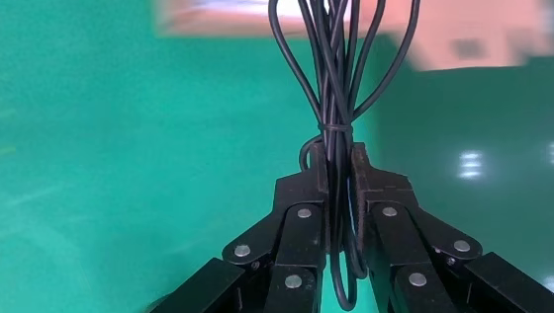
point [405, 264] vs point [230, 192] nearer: Point [405, 264]
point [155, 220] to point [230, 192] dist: 7 centimeters
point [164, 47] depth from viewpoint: 37 centimeters
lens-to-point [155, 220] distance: 37 centimeters
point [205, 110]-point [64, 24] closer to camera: Point [64, 24]
